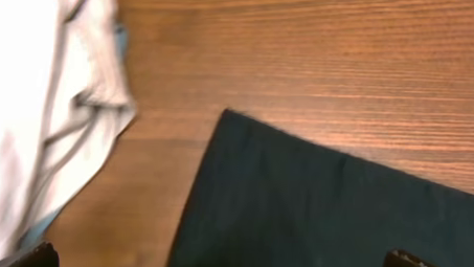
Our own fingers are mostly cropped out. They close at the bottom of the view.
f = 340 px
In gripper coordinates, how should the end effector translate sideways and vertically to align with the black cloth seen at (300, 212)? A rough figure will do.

0.06 m right, then 0.10 m down

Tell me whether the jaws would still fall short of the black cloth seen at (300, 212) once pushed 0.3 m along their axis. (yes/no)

no

